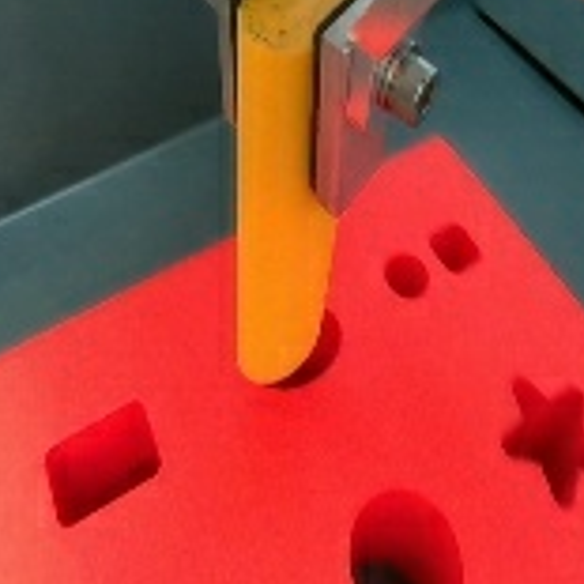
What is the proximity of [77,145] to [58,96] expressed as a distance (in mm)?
23

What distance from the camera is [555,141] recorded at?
1.187ft

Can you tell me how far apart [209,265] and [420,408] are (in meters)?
0.092

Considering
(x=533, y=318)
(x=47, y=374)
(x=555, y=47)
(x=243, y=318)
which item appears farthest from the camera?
(x=555, y=47)

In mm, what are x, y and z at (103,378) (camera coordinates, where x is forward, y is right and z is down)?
(212, -68, 23)

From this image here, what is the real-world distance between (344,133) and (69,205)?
23.7cm

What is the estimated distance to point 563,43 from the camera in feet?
1.243

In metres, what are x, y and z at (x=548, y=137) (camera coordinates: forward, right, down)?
(0.364, 0.157, -0.072)

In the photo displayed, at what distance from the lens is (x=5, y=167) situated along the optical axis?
0.302 metres

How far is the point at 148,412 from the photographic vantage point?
206mm

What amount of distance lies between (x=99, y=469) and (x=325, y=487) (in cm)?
8.5

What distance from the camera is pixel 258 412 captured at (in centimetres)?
20.8

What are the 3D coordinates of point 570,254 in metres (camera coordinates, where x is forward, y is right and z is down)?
(0.319, 0.149, -0.015)

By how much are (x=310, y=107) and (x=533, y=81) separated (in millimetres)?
314

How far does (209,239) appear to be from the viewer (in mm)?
312

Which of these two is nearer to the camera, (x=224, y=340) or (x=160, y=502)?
(x=160, y=502)

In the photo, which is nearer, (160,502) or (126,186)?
(160,502)

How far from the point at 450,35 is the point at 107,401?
31.6 centimetres

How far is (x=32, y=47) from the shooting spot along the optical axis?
0.941 feet

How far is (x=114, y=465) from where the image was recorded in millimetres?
221

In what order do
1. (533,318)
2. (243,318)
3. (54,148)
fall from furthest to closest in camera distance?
(54,148) → (533,318) → (243,318)

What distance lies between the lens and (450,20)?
1.377 ft

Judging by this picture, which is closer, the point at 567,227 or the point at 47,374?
the point at 47,374
